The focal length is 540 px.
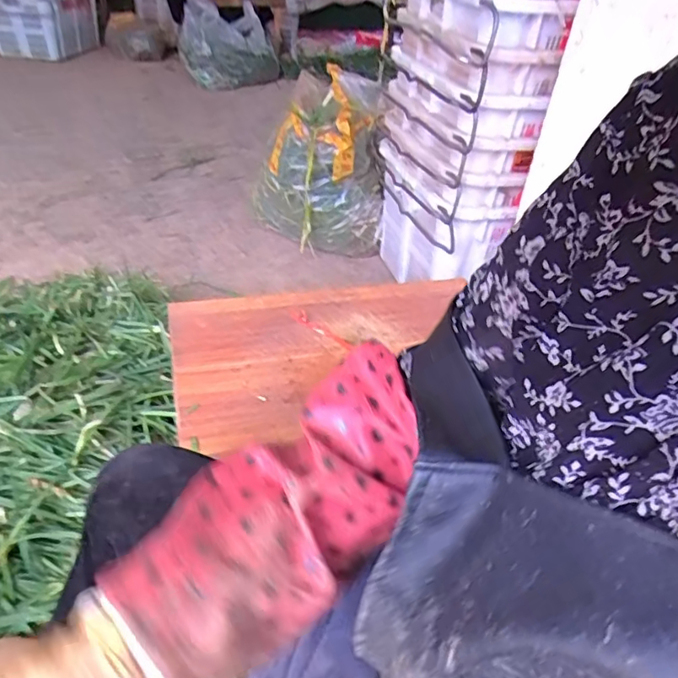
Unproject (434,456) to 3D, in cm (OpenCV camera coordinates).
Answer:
(4.7, 5.7, 26.3)

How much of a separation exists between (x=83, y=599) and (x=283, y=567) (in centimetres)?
10.2

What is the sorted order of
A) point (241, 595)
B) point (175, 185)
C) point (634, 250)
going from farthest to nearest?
1. point (175, 185)
2. point (241, 595)
3. point (634, 250)

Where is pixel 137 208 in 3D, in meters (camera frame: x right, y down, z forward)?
(-0.588, -0.381, 1.582)

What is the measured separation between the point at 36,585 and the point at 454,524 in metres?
0.704

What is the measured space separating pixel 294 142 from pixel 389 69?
26.7 centimetres

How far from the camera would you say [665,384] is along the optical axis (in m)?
0.199

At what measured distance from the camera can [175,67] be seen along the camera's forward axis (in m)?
2.294

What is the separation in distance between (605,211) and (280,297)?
0.688 metres

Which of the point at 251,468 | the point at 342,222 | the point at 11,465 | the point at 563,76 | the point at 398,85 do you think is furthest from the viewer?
the point at 342,222

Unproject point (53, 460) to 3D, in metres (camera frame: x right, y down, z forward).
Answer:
(-0.412, 0.175, 0.781)

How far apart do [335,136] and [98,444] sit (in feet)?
2.810

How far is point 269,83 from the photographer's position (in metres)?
2.395

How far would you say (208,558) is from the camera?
282 millimetres

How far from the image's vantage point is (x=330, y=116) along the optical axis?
124.7cm

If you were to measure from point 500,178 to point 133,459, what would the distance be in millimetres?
876

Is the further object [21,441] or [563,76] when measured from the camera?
[563,76]

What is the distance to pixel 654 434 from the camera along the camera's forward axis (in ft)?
0.676

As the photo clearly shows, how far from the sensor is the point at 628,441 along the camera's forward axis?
0.212m

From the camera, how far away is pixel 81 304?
1.070 m

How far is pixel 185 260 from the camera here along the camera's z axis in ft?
4.696

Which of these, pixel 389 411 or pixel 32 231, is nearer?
pixel 389 411
